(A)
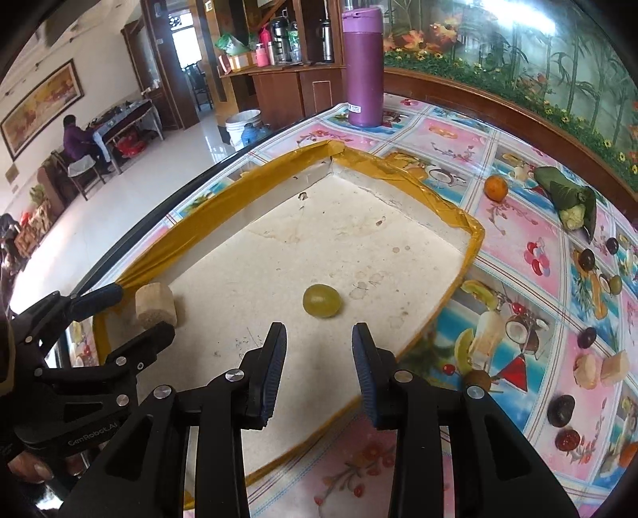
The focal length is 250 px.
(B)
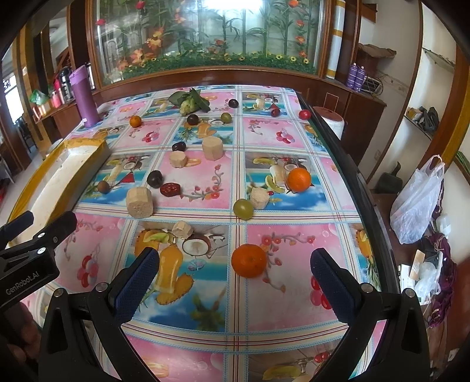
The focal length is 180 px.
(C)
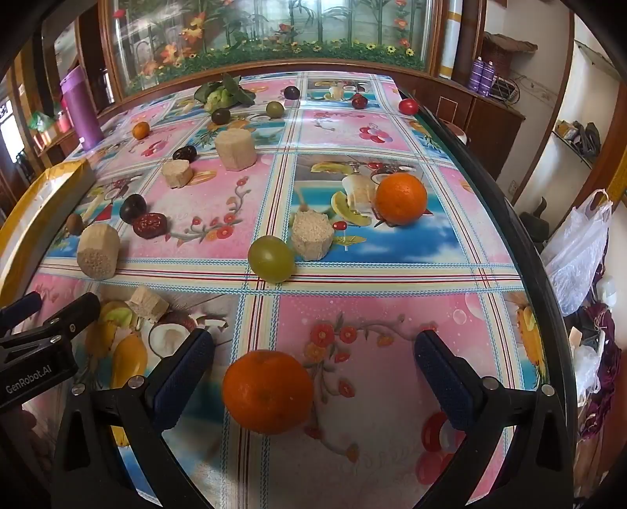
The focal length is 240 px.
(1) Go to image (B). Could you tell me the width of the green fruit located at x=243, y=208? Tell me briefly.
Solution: The green fruit located at x=243, y=208 is roughly 0.025 m across.
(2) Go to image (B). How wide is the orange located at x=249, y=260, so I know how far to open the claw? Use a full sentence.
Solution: A gripper closing on the orange located at x=249, y=260 needs an opening of about 0.036 m.
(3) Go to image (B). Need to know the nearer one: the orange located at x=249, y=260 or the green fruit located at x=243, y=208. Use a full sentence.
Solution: Comparing the orange located at x=249, y=260 and the green fruit located at x=243, y=208, the smaller distance from the camera belongs to the orange.
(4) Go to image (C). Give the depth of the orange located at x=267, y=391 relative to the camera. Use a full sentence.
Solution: The z-distance from the camera to the orange located at x=267, y=391 is 0.074 m.
